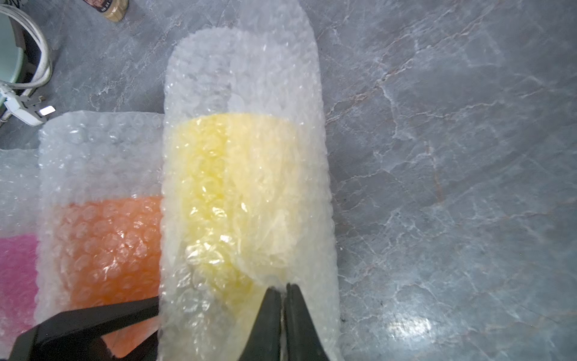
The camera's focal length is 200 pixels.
Operator: What left-right shift would put the TCP in line with the bubble wrap tube located at (101, 151) (millimetres)? No need to be exact. Positive means left.
Robot: +126
Operator: Determine the axial distance between the fingertips and the bubble wrap tube located at (101, 151). Measure in millimetres. No need to be exact.
Robot: 68
Operator: I'd like to know the vertical offset, gripper frame, from my fingers' line to the bubble wrap tube located at (101, 151). Measure in millimetres. No need to be exact. Count down as positive.
Robot: -43
